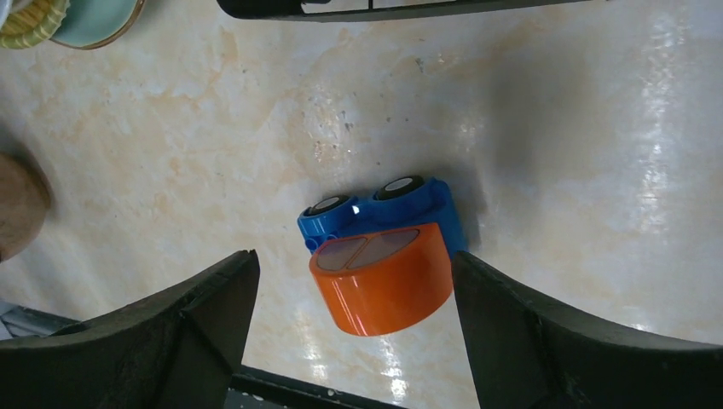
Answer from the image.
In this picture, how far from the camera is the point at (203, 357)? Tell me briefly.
The point at (203, 357) lies at roughly 9.6 cm from the camera.
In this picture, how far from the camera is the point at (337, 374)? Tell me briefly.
The camera sees the point at (337, 374) at a depth of 30.5 cm.
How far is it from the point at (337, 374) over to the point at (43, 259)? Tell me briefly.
The Euclidean distance from the point at (337, 374) to the point at (43, 259) measures 44.0 cm.
